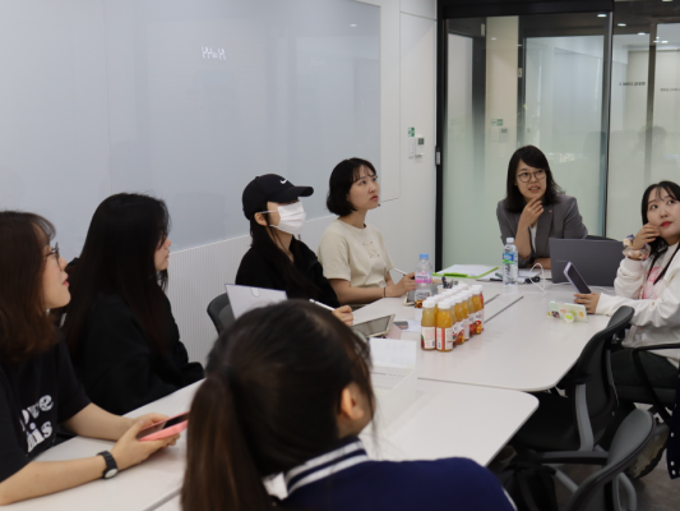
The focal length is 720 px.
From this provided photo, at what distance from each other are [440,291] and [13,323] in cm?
163

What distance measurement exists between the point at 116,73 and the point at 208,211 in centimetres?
95

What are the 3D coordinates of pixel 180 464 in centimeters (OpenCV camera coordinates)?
(-39, 51, 177)

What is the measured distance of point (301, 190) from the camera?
10.8 ft

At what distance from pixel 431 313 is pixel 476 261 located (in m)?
4.37

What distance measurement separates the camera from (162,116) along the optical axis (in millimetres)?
3693

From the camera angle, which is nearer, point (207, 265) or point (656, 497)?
point (656, 497)

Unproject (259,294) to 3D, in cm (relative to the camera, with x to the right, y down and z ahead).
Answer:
(-27, 13, 248)

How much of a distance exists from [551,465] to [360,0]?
13.3 feet

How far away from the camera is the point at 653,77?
607cm

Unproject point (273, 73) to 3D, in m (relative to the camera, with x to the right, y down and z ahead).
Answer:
(-0.42, -1.14, 4.55)

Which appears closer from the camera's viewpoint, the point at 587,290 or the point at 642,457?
the point at 642,457

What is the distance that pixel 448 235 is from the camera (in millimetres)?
7026

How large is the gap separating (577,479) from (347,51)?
347cm

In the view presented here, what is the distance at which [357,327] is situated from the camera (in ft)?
9.03

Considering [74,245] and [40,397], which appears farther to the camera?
[74,245]

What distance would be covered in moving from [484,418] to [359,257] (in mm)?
1855

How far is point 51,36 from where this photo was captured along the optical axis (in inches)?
122

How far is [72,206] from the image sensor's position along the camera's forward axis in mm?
3235

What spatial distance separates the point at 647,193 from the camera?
10.8 ft

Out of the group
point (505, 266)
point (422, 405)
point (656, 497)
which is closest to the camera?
point (422, 405)

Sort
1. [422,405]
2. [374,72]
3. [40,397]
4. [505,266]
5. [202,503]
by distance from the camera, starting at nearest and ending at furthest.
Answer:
1. [202,503]
2. [40,397]
3. [422,405]
4. [505,266]
5. [374,72]

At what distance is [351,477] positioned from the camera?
3.25ft
